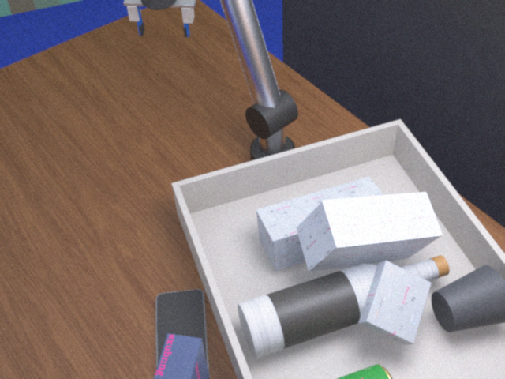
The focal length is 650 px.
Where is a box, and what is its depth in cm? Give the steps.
Location: (367, 230)
Endpoints: (299, 238), (436, 220)
Size in the image = sqrt((436 - 299)^2 + (238 - 220)^2) = 138 px
Actual size: about 18.9 cm
Depth = focal length * actual size / size in the image = 650 * 18.9 / 138 = 89.0 cm
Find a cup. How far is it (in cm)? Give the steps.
Location: (471, 301)
Endpoints: (464, 275), (474, 328)
Size in the image = sqrt((474 - 464)^2 + (328 - 275)^2) = 54 px
Actual size: about 7.1 cm
Depth = focal length * actual size / size in the image = 650 * 7.1 / 54 = 85.5 cm
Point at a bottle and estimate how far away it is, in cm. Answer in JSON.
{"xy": [316, 306], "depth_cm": 85.3}
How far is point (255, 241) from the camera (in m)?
1.020
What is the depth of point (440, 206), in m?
1.019
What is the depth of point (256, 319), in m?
0.840
